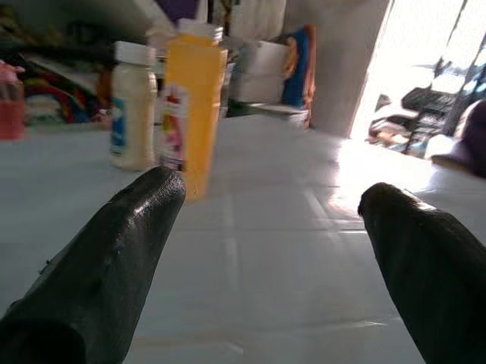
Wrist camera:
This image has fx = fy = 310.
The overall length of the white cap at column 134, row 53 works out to 4.2 cm.
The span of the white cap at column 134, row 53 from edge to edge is 2.1 cm.
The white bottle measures 4.7 cm across.
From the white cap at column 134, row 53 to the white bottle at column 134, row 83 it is 3.3 cm.
